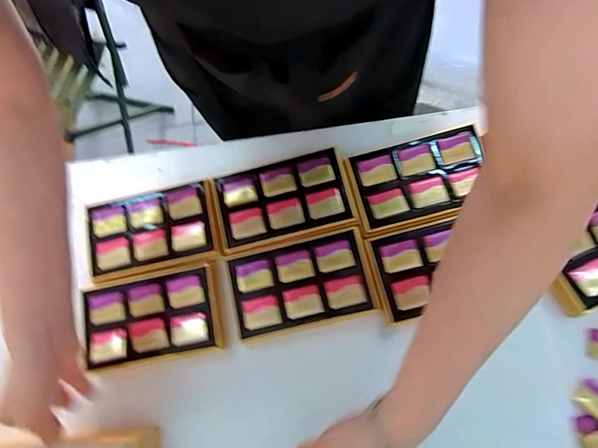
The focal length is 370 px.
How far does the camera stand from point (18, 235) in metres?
0.309

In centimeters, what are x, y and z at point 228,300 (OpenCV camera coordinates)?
(-8.3, 9.0, 43.6)

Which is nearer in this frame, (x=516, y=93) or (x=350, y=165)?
(x=516, y=93)

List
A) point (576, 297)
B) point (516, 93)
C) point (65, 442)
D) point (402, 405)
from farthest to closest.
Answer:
point (576, 297) → point (65, 442) → point (402, 405) → point (516, 93)

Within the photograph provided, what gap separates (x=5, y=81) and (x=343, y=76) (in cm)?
29.1

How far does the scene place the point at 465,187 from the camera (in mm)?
438

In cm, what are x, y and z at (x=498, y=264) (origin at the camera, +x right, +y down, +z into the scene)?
(12.4, 2.5, 23.1)

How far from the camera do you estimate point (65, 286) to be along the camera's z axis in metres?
0.338

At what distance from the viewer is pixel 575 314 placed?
0.407 m

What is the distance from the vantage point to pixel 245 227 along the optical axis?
0.457 m

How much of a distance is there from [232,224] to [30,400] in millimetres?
255

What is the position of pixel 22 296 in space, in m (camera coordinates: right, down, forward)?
(-0.233, 0.062, 0.312)

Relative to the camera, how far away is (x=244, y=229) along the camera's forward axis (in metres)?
0.456

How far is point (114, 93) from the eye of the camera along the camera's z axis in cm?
117.6

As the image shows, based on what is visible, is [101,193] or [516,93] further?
[101,193]

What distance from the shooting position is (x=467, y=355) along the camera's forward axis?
0.260 m

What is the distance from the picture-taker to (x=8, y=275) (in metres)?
0.307

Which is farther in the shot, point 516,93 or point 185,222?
point 185,222

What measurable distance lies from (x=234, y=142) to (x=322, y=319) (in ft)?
0.900

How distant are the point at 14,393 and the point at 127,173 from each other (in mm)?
301

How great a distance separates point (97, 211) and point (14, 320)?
0.658 feet

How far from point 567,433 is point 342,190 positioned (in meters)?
0.363

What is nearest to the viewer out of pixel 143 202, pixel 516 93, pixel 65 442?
pixel 516 93
